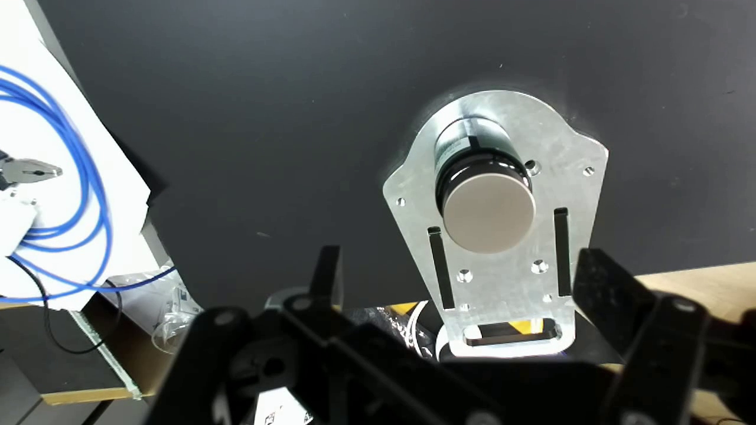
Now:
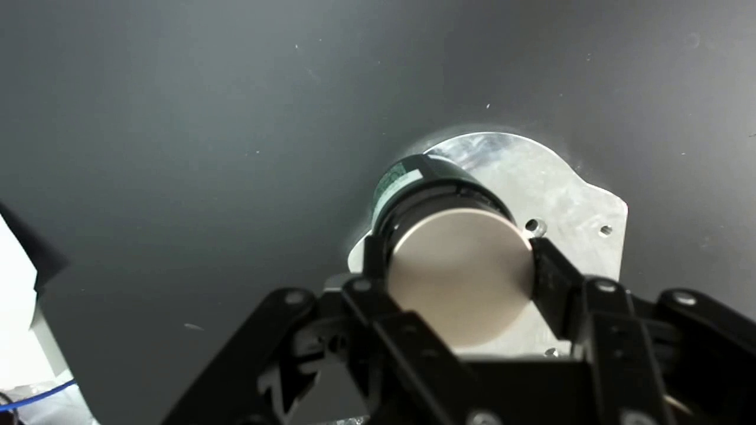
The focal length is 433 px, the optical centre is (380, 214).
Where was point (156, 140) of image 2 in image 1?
[233, 90]
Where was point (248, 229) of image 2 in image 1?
[305, 161]
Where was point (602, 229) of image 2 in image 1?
[586, 169]
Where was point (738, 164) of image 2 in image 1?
[708, 117]
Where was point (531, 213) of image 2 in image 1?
[530, 156]
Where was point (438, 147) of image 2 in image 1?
[458, 101]
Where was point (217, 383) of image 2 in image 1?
on the gripper
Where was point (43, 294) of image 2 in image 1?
[152, 207]
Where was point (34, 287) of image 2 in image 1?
[146, 202]
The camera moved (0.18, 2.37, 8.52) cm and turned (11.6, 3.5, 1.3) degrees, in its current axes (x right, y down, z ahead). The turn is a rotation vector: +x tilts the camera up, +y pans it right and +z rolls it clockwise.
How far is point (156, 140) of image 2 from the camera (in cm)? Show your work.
Same point in image 1: (233, 90)
Lens distortion: small
Corrected for the turn = (233, 90) rotated by (-11.6, -3.5, -1.3) degrees = (207, 183)
Disparity in x = 207 - 156 = 51 px
Pixels from centre = 207 - 380 = -173 px
Depth = (focal length * move right - pixels from centre * move ahead) / disparity = (433 * 0.18 - (-173) * 8.52) / 51 = (77.94 - (-1473.96)) / 51 = 1551.9 / 51 = 30.4 cm
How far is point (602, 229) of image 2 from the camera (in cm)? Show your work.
Same point in image 1: (586, 169)
Lens distortion: small
Corrected for the turn = (586, 169) rotated by (-11.6, -3.5, -1.3) degrees = (554, 253)
Disparity in x = 554 - 602 = -48 px
Pixels from centre = 554 - 380 = 174 px
Depth = (focal length * move right - pixels from centre * move ahead) / disparity = (433 * 0.18 - 174 * 8.52) / (-48) = (77.94 - 1482.48) / (-48) = -1404.54 / (-48) = 29.3 cm
